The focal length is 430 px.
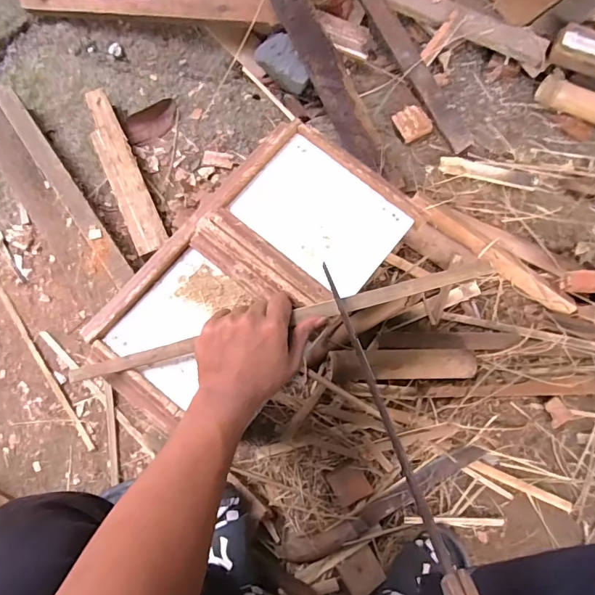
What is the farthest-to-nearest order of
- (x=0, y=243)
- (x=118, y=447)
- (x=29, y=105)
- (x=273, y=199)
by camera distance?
(x=29, y=105) > (x=0, y=243) > (x=118, y=447) > (x=273, y=199)

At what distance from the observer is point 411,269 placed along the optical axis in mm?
778

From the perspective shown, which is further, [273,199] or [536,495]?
[536,495]

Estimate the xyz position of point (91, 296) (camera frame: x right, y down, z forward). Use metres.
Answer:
(-0.351, -0.001, 0.720)

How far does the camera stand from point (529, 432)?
752 millimetres

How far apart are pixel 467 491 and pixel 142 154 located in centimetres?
83.9

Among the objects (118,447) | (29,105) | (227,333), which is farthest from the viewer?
(29,105)

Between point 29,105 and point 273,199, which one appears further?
point 29,105

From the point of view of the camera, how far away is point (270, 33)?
0.880 metres

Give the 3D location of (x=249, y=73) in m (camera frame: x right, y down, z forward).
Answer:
(-0.099, -0.454, 0.906)

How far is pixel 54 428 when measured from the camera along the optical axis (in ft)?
2.264

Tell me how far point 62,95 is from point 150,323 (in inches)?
26.75

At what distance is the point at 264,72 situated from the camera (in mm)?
900

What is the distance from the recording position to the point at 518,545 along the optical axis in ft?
2.302

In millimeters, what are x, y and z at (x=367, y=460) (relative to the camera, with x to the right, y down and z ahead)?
(118, 276, 721)

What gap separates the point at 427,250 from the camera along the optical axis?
77.0 centimetres

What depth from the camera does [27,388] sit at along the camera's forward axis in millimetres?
711

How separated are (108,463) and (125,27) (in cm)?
87.2

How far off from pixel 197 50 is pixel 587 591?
1.057 m

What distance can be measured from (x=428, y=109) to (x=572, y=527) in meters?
0.764

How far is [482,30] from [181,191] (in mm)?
647

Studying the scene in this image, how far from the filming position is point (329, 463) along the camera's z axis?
0.706 m

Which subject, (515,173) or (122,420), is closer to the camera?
(122,420)
